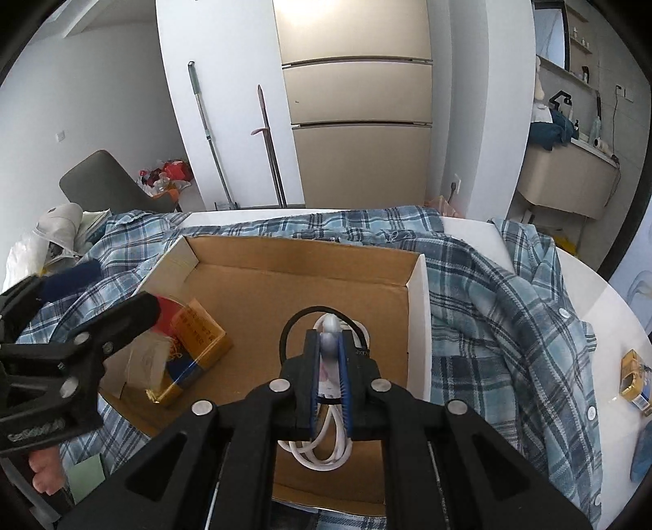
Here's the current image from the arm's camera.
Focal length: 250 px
* **pixel (205, 342) z distance from camera (inches):** 6.7
* **d(pixel (207, 375), pixel (461, 134)) (inches):** 53.6
* **farther of pixel (291, 154) and pixel (320, 258):** pixel (291, 154)
* **pixel (461, 134) depth (from camera) (inches):** 38.6
* **estimated 3D distance, pixel (205, 342) to pixel (320, 258) (inches):** 4.7
* **z offset pixel (251, 148) from pixel (207, 375) (inches):** 48.0
